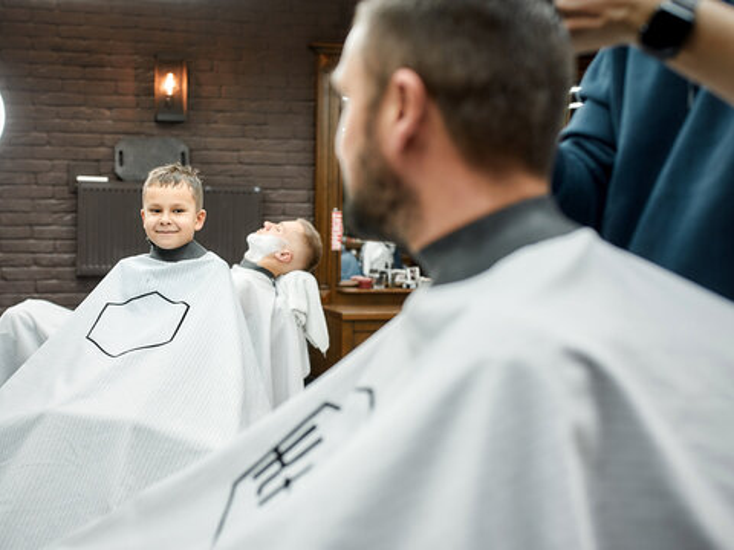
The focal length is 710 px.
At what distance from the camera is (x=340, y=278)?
5067 millimetres

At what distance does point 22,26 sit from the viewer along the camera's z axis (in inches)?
180

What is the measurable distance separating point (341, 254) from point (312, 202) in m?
0.43

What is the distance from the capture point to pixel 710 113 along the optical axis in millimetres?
949

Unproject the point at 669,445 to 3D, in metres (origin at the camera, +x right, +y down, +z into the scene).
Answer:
(0.23, 0.13, 0.57)

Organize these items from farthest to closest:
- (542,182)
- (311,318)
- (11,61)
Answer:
1. (11,61)
2. (311,318)
3. (542,182)

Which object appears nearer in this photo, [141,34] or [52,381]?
[52,381]

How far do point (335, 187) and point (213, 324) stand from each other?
2.88 meters

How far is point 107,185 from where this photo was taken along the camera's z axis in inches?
185

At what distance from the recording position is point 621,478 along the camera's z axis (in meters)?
0.57

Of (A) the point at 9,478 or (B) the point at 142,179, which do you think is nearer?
(A) the point at 9,478

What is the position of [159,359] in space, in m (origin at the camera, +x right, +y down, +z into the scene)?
(-0.63, 0.26, 2.13)

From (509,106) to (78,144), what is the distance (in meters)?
4.59

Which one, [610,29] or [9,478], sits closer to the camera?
[610,29]

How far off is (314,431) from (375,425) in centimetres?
26

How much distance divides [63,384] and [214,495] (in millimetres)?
1384

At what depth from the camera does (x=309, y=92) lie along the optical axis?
5.08 metres

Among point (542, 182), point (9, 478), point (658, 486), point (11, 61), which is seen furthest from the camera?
point (11, 61)

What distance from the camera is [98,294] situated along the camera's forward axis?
249cm

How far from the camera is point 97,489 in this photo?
1.81 meters

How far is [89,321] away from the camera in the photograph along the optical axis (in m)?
2.34

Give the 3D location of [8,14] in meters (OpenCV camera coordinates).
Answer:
(-2.35, -1.71, 4.56)

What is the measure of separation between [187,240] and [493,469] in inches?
88.2
